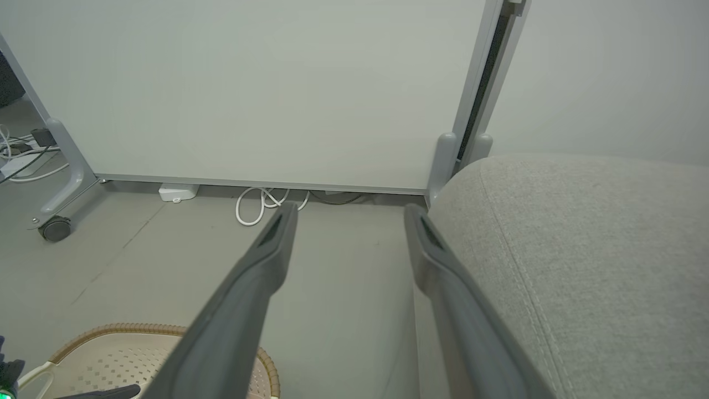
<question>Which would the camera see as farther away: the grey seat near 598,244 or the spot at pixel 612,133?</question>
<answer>the spot at pixel 612,133</answer>
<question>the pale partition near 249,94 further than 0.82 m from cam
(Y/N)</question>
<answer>N</answer>
